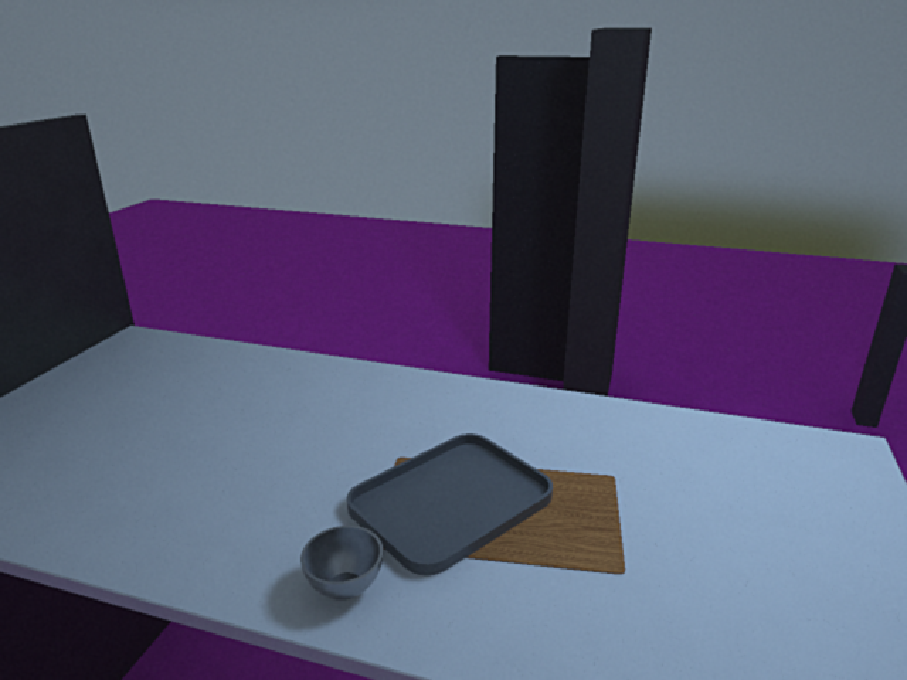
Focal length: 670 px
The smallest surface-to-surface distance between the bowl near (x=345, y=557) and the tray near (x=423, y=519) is 31 millimeters.
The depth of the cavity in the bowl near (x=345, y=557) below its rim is 54 millimeters.
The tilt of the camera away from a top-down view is 64 deg.
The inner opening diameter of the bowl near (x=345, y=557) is 97 millimeters.
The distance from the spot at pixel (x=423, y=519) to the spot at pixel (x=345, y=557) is 136 millimeters.
